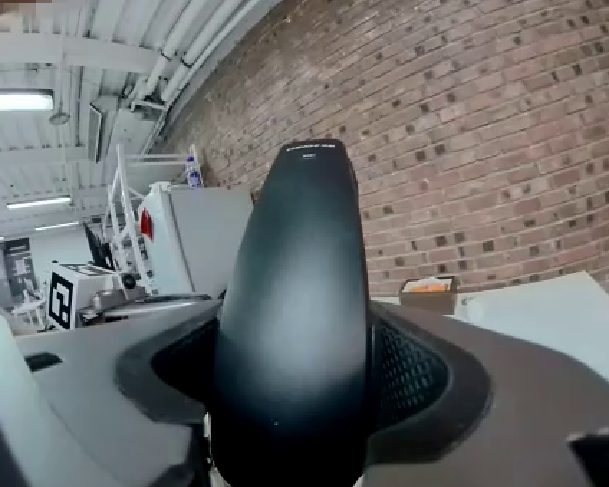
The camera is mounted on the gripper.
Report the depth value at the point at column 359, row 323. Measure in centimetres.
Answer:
9.1
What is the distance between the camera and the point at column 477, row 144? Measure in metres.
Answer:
0.619
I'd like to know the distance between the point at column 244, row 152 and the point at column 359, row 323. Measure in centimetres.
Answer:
145.5
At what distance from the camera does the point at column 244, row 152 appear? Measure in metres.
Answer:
1.330
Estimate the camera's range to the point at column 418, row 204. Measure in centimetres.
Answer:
82.5
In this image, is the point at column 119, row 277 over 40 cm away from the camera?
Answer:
No.
